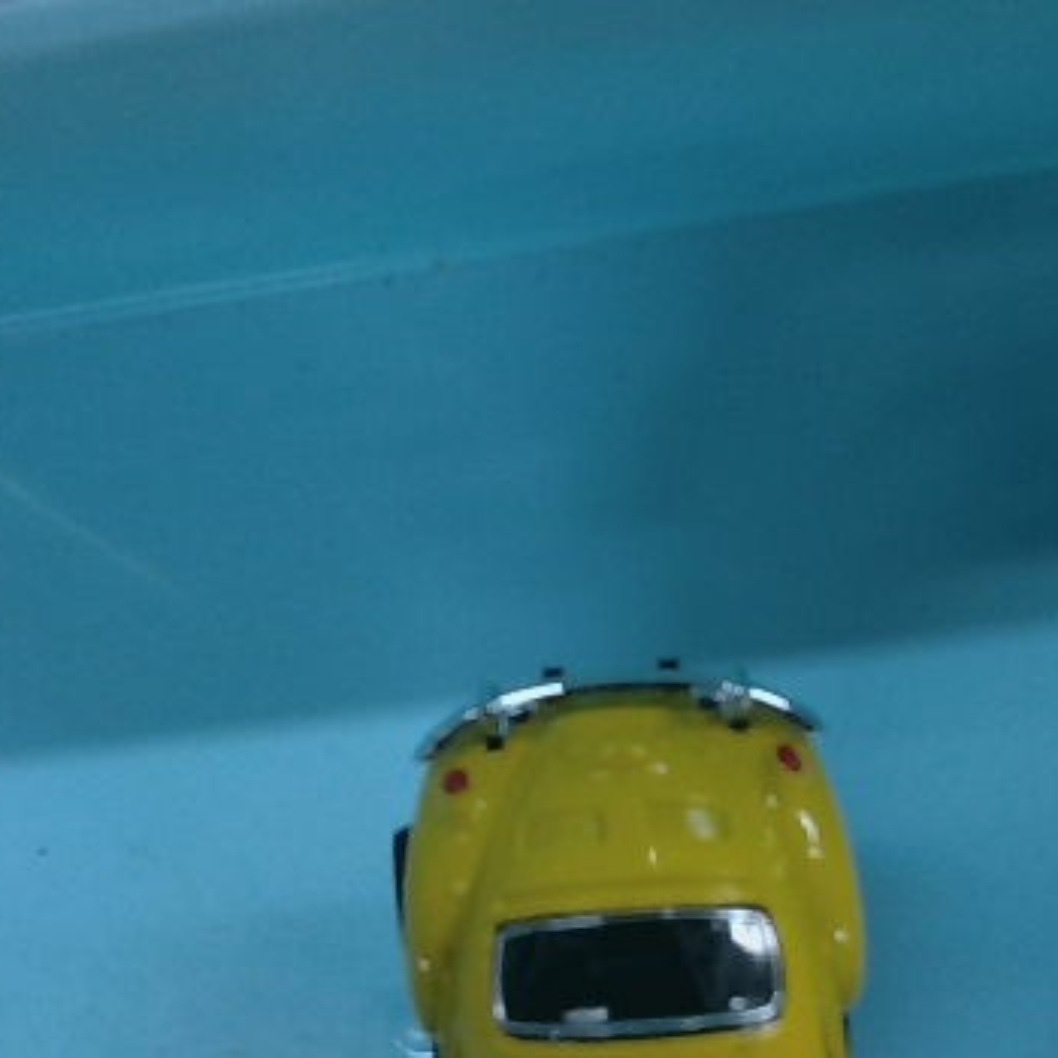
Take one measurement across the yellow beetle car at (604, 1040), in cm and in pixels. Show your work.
Actual span: about 4.0 cm
Opposite edges: (438, 1045), (846, 1034)
Span in pixels = sqrt((846 - 438)^2 + (1045 - 1034)^2) = 408 px
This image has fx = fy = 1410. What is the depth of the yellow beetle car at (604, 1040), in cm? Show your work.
Depth = focal length * actual span / span in pixels = 1410 * 4.0 / 408 = 13.8 cm
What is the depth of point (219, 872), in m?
0.209
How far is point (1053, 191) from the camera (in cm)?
18.3
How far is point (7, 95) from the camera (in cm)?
10.4
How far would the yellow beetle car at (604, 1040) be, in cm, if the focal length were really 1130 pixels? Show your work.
Depth = focal length * actual span / span in pixels = 1130 * 4.0 / 408 = 11.1 cm
